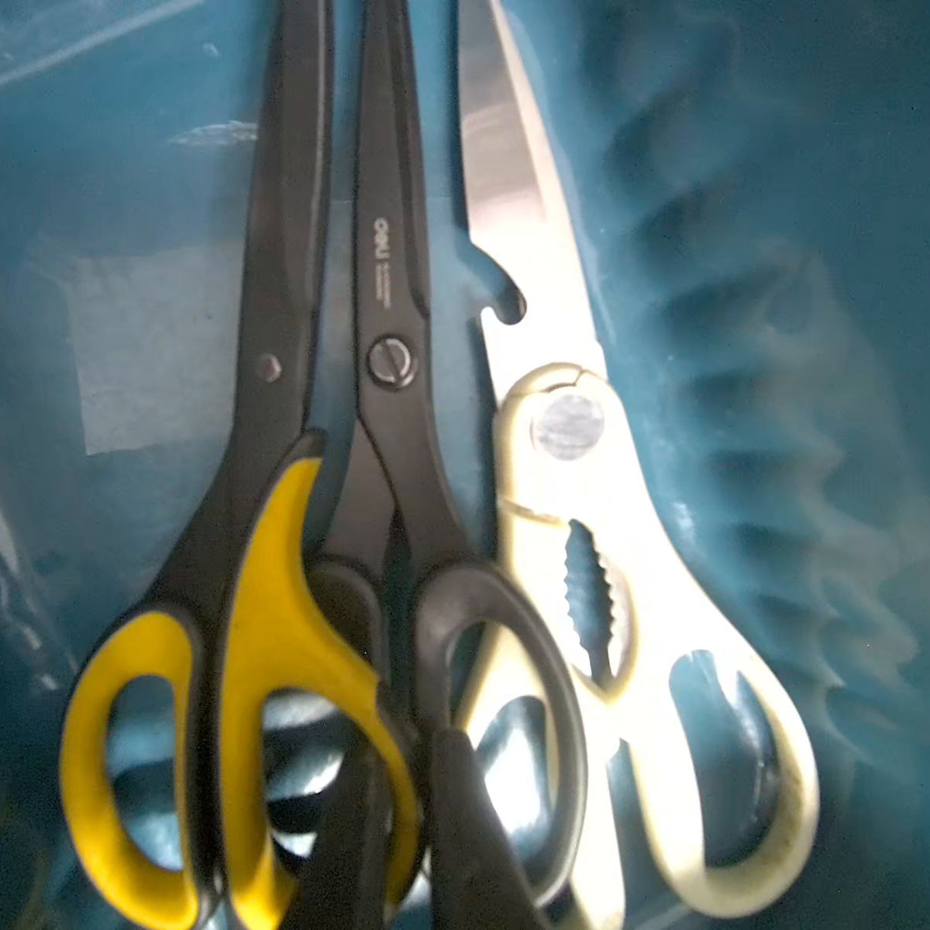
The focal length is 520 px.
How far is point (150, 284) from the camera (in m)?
0.097
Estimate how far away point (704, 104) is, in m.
0.080
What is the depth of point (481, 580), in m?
0.098
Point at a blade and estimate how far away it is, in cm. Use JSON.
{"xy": [513, 188], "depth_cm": 9.8}
